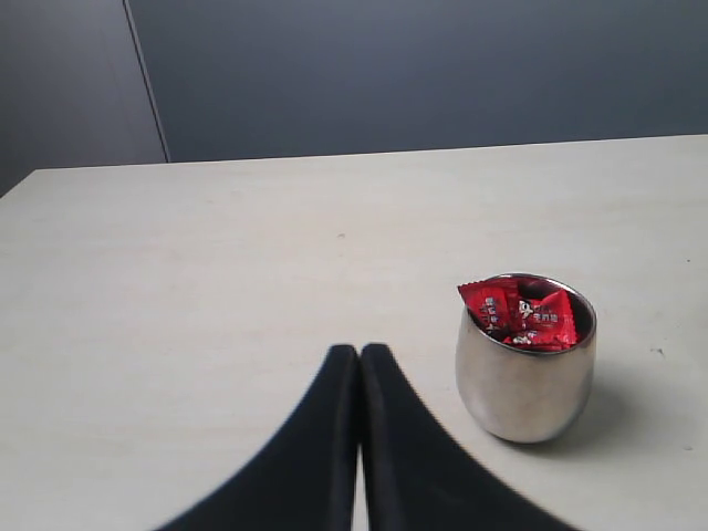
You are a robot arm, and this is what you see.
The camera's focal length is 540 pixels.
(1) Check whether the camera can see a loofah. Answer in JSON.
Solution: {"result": false}
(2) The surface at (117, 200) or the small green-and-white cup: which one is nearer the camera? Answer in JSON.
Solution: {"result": null}
